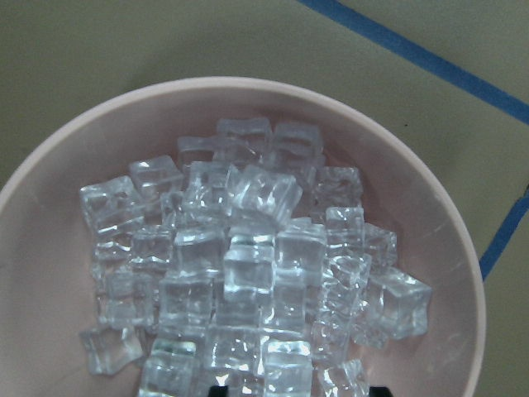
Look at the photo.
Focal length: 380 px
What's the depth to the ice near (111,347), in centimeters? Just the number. 20.3
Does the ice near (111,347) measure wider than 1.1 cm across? Yes
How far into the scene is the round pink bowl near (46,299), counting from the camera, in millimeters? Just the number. 184
